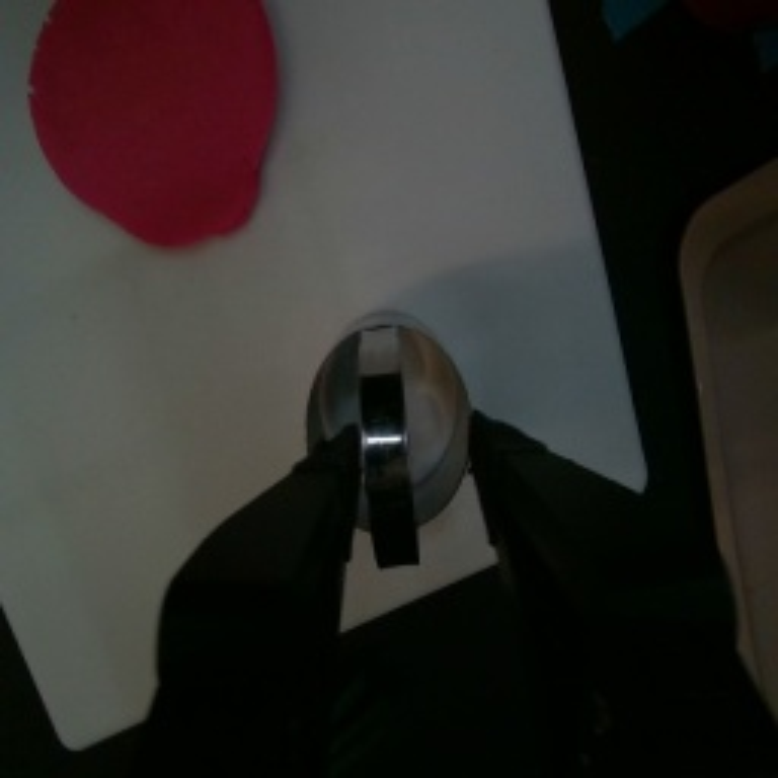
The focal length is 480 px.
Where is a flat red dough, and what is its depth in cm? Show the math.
Position in the image: (147, 117)
Edges: (34, 124), (271, 124)
Size in the image = 271 - 34 = 237 px
Physical size ≈ 8.6 cm
Depth = focal length × physical size / size in the image = 480 × 8.6 / 237 = 17.4 cm
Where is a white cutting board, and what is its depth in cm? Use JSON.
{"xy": [460, 183], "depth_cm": 17.9}
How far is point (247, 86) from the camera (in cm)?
16.9
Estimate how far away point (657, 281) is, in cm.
18.6
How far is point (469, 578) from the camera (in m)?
0.200
